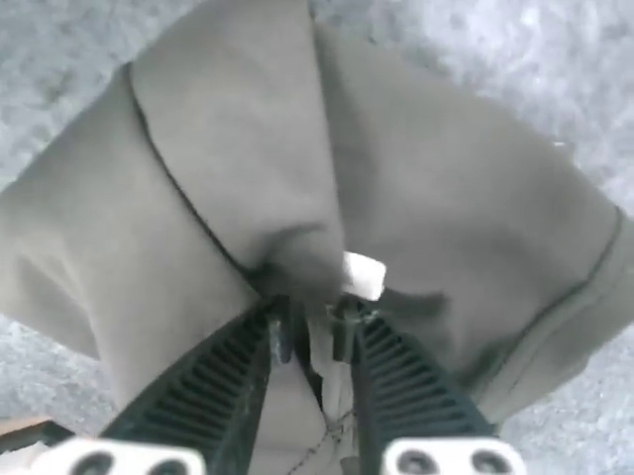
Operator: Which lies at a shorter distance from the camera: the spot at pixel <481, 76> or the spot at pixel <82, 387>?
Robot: the spot at pixel <481, 76>
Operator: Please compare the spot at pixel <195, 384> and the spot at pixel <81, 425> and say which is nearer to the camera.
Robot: the spot at pixel <195, 384>
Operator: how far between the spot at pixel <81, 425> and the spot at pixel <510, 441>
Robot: approx. 7.4 inches
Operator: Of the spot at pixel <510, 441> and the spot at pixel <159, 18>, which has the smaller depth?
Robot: the spot at pixel <159, 18>
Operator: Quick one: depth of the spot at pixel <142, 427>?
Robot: approx. 3.1 inches
